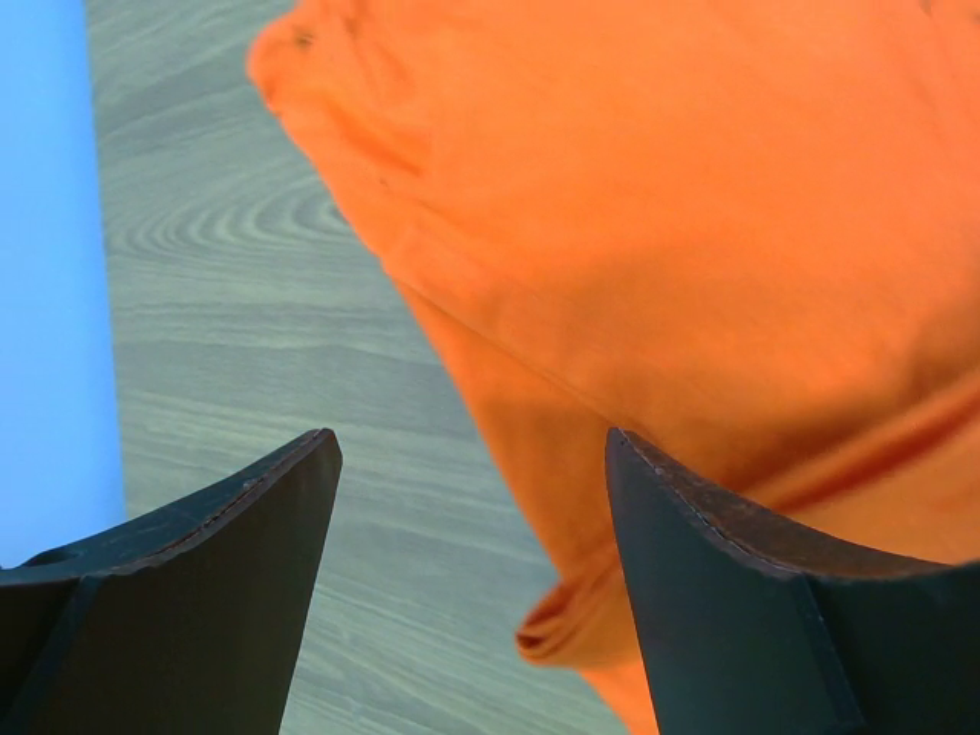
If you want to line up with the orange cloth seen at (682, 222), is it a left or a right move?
right
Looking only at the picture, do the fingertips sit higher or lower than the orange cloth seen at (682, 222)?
lower
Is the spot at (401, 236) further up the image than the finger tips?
yes
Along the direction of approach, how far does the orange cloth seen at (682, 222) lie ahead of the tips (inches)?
2.4 inches
